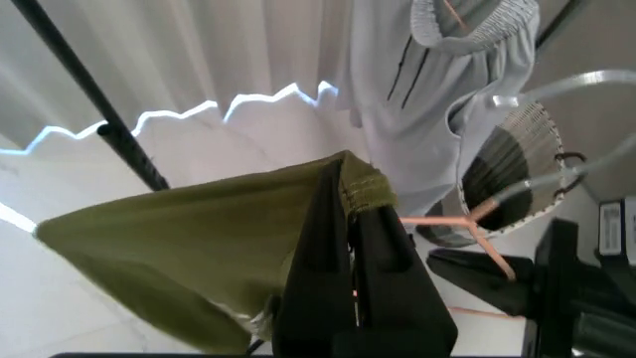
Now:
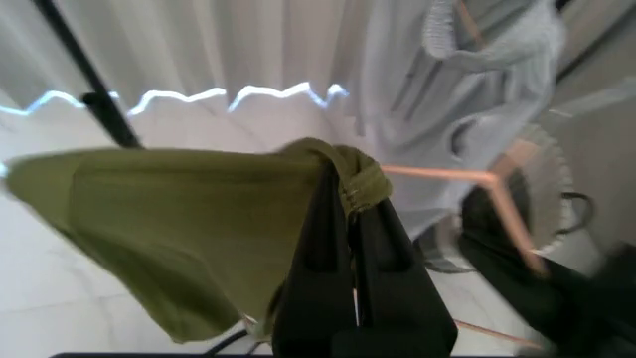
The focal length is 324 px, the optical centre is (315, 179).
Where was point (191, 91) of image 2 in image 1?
[183, 108]
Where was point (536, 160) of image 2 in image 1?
[526, 126]
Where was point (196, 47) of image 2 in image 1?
[184, 64]
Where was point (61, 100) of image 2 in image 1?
[58, 134]
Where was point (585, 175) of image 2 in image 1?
[575, 134]
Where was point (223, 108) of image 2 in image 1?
[217, 120]
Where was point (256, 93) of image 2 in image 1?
[248, 101]
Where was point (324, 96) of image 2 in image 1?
[315, 95]
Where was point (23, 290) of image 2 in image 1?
[53, 323]
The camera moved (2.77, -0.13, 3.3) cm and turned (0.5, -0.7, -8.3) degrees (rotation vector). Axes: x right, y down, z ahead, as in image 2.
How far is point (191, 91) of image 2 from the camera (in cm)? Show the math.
Match in image 1: (183, 108)
Lens distortion: small
With the camera's turn undone = (183, 108) rotated by (-0.5, 0.7, 8.3) degrees = (199, 93)
Shift in x = 199 - 191 = 8 px, too small to triangulate
Estimated depth ~ 138.4 cm
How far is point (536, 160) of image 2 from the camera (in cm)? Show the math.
Match in image 1: (526, 126)
Lens distortion: small
With the camera's turn undone = (526, 126) rotated by (-0.5, 0.7, 8.3) degrees = (537, 160)
Shift in x = 537 - 536 = 1 px, too small to triangulate
Estimated depth ~ 104.6 cm
